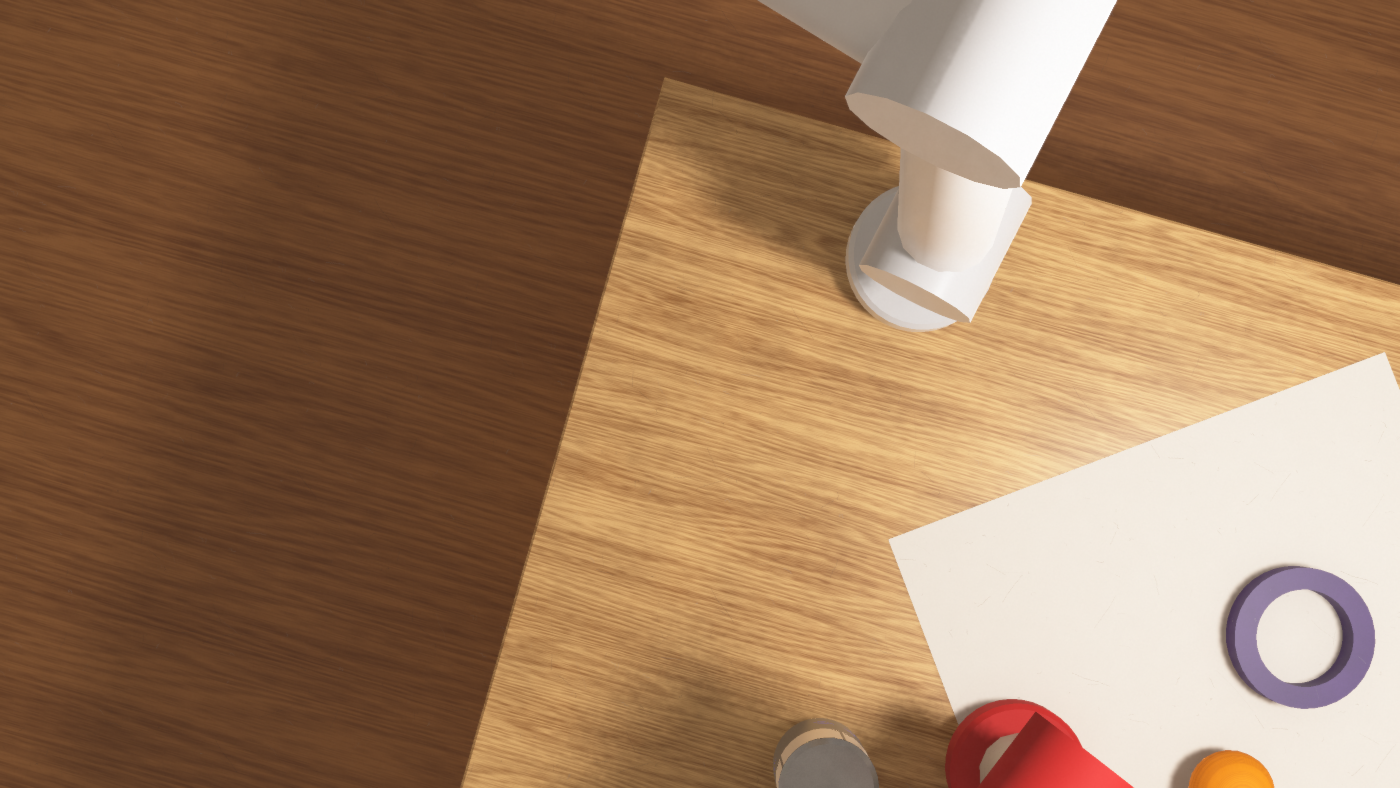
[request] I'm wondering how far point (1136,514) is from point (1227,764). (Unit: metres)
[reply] 0.20 metres
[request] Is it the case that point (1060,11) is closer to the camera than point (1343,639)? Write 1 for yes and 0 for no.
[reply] 1
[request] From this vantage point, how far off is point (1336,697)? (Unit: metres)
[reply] 1.40 metres
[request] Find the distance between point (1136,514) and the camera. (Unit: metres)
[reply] 1.43 metres
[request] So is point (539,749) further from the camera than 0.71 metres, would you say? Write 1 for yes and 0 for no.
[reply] 1
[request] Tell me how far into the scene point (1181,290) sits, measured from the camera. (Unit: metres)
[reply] 1.44 metres
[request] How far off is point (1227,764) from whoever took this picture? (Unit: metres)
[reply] 1.37 metres
